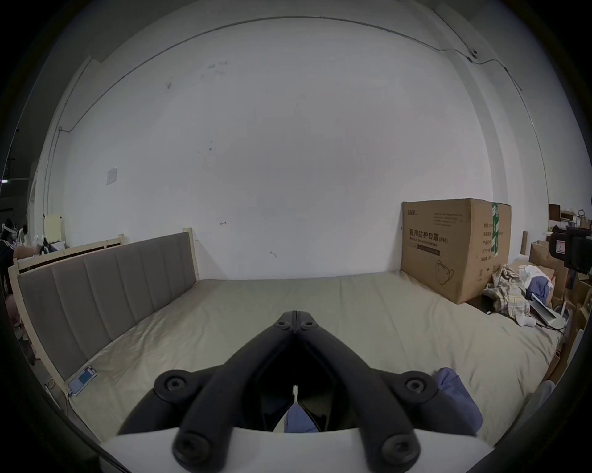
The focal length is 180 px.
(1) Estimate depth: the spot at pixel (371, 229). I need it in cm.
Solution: I'd say 110.7cm.
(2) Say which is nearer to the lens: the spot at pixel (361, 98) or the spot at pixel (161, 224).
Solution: I'd say the spot at pixel (361, 98).
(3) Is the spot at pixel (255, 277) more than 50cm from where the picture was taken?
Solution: yes
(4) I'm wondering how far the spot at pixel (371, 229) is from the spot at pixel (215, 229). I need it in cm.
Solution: About 105.8cm apart.
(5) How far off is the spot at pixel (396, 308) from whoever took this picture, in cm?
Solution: About 64.9cm from the camera.
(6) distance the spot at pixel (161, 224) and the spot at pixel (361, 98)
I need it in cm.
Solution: Best guess: 182.2cm.
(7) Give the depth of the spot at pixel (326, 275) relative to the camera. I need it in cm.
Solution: The depth is 115.9cm.
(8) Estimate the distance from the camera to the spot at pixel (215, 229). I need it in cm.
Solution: It's roughly 111.9cm from the lens.
